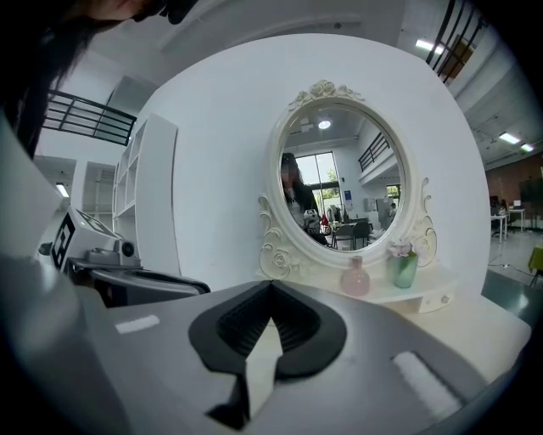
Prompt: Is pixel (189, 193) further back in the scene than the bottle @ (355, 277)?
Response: Yes

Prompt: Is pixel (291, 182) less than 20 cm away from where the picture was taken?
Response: No

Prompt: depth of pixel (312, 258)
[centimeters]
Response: Relative to the camera, pixel (312, 258) sits at a depth of 38.5 cm.

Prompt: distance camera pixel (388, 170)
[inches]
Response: In this image, the depth of pixel (388, 170) is roughly 13.5 in.

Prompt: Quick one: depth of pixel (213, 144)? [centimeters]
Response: Pixel (213, 144) sits 58.7 cm from the camera.

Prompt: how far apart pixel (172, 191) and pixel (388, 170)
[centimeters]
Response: Pixel (388, 170) lies at a distance from pixel (172, 191) of about 114.9 cm.

